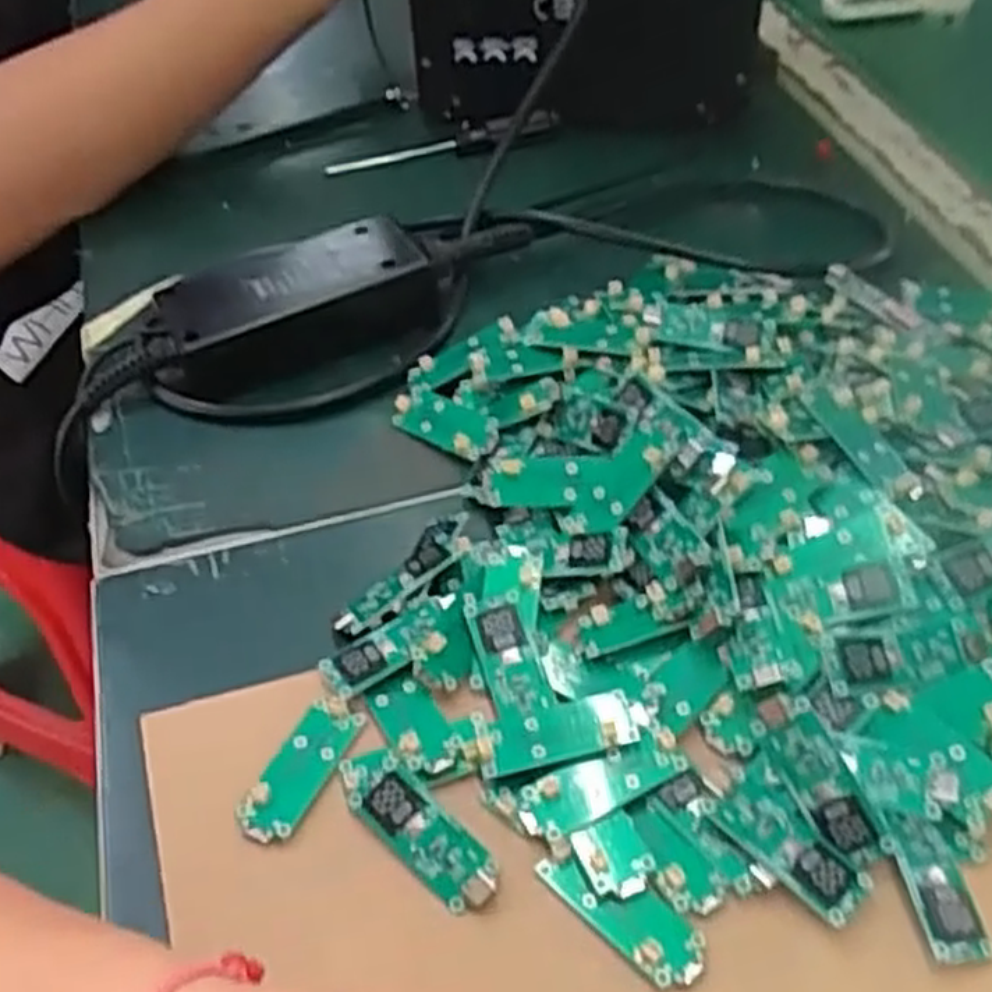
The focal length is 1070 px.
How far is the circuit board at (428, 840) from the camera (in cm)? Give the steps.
Endpoints: (351, 758), (489, 901)
Physical span ≈ 5.9 cm
Apparent span = √((489 - 351)² + (901 - 758)²) = 199 px
Depth = focal length × physical span / apparent span = 1070 × 5.9 / 199 = 31.7 cm
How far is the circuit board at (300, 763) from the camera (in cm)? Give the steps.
Endpoints: (343, 706), (252, 841)
Physical span ≈ 5.0 cm
Apparent span = √((343 - 252)² + (841 - 706)²) = 163 px
Depth = focal length × physical span / apparent span = 1070 × 5.0 / 163 = 32.8 cm
